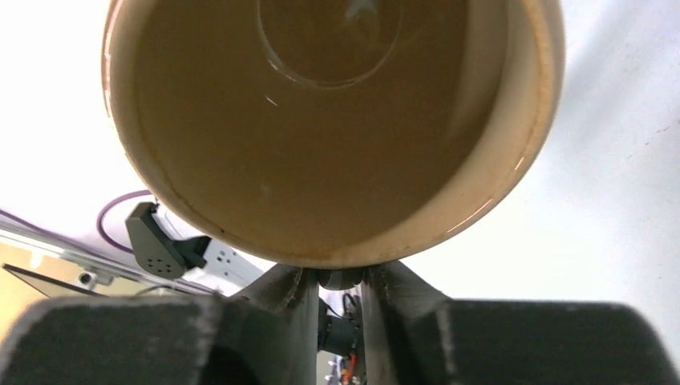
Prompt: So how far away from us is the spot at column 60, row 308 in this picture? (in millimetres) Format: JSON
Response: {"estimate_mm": 35}

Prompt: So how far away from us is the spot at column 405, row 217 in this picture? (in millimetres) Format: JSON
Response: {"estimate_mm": 107}

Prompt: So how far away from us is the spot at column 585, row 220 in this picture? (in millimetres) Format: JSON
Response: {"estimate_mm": 312}

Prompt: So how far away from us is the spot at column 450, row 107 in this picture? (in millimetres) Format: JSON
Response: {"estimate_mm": 114}

